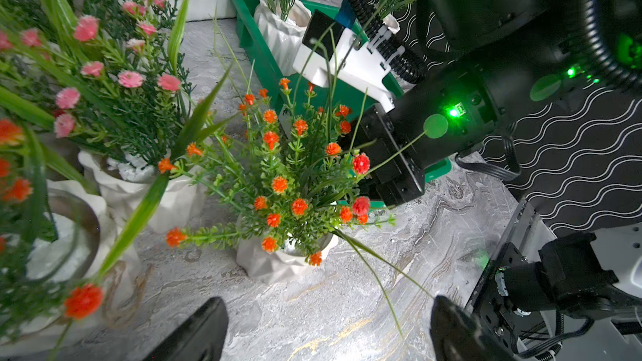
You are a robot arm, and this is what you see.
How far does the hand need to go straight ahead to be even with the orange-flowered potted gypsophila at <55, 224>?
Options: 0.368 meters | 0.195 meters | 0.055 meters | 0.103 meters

0.055 meters

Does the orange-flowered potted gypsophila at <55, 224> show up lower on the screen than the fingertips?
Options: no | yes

no

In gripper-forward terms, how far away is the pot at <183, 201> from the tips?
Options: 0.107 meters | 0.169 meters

0.107 meters

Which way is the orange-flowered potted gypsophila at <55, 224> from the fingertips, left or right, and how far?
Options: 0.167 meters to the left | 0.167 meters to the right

0.167 meters to the left

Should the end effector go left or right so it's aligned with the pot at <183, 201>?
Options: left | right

left

